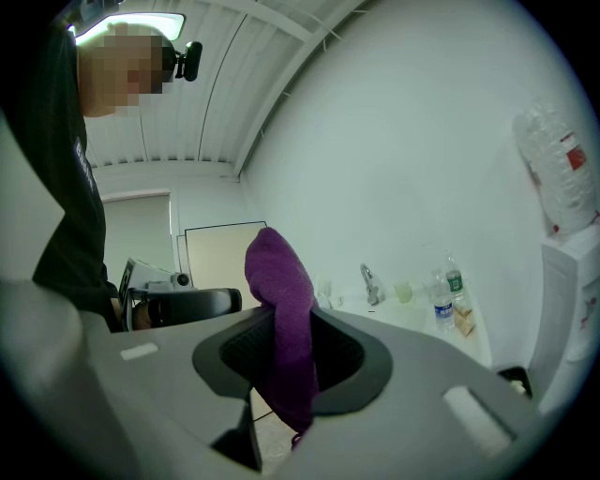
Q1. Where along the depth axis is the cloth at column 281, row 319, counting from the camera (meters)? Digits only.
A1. 0.091

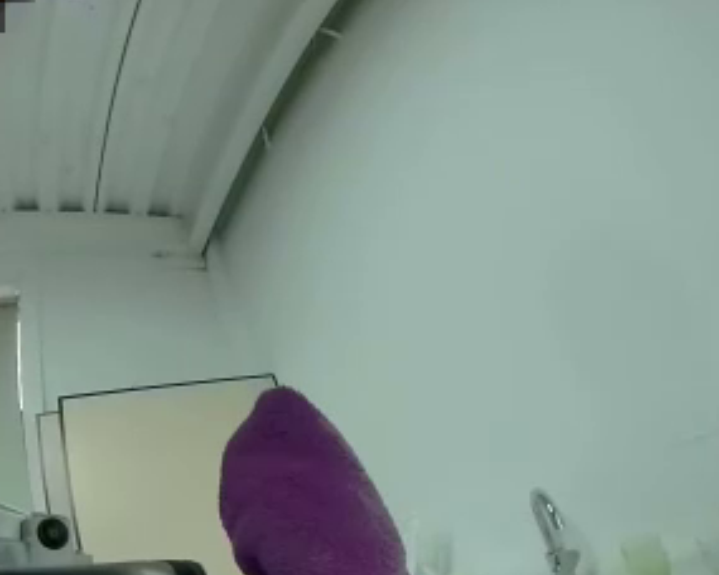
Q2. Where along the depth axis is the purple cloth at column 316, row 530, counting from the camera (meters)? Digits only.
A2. 0.085

